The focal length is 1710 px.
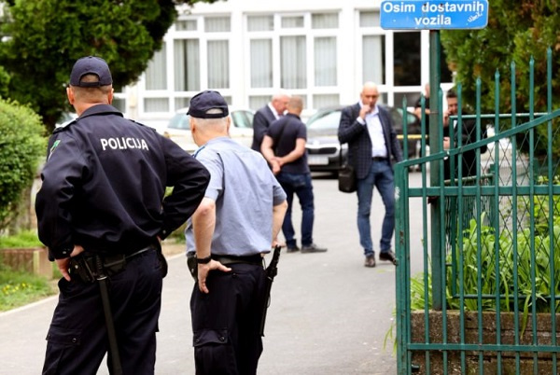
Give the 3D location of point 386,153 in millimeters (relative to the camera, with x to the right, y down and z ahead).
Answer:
(1081, -345, 17306)

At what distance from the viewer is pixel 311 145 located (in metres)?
34.8

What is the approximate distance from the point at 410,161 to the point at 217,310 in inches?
49.6

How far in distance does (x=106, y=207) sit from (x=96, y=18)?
41.4 ft

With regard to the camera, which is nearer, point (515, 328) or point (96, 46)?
point (515, 328)

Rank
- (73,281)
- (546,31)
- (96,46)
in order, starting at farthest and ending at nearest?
(96,46) → (546,31) → (73,281)

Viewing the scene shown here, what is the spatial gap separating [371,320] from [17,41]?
8044 millimetres

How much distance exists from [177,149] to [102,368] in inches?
143

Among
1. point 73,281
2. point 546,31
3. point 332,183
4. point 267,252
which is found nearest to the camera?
point 73,281

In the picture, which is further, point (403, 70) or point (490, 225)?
point (403, 70)

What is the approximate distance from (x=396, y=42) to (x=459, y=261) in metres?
38.0

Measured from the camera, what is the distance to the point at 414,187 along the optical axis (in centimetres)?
899

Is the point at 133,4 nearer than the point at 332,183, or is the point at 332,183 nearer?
the point at 133,4

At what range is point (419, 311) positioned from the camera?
9152 mm

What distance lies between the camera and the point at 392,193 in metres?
17.5

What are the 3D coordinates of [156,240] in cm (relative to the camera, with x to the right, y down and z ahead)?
(-56, 24, 770)

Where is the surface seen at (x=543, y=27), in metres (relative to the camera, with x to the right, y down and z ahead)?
(2.03, -1.23, 13.18)

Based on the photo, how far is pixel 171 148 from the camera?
7.88 m

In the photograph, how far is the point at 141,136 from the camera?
7628 mm

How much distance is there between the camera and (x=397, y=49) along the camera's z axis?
154 feet

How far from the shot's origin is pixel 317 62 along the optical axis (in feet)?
156

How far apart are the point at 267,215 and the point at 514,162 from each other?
1.34 m

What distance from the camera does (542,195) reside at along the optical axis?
29.0 feet
